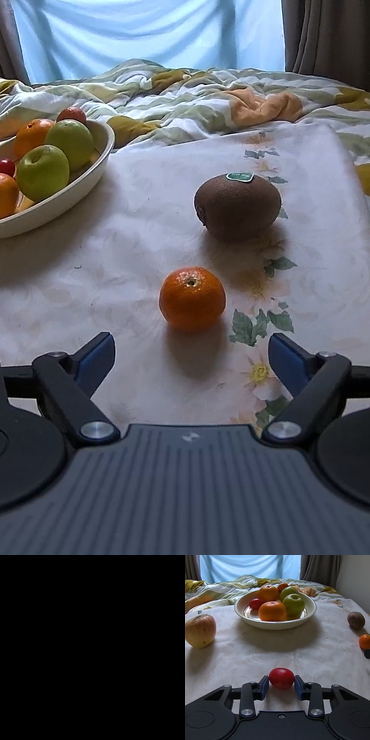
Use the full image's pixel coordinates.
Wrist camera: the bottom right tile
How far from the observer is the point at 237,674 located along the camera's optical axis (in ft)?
0.56

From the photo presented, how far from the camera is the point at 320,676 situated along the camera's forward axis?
0.560 feet

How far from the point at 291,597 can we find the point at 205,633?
0.624 feet

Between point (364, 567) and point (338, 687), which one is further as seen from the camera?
point (364, 567)

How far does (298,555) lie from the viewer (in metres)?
1.12

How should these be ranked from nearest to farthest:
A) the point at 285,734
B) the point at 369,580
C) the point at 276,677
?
the point at 285,734, the point at 276,677, the point at 369,580

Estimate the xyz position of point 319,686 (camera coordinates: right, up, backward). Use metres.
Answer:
(0.037, -0.034, -0.094)

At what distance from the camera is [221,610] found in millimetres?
308

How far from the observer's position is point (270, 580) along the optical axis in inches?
40.97

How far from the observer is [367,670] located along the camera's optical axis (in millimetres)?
174

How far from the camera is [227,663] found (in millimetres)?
185

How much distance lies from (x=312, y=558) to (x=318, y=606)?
3.743 ft

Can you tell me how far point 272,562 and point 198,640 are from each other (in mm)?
1452

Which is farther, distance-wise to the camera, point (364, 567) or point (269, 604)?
point (364, 567)

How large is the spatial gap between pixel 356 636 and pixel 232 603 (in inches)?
27.33

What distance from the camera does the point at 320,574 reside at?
1.17m

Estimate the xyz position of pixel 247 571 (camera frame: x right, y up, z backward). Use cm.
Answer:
(-38.1, 96.8, -122.3)
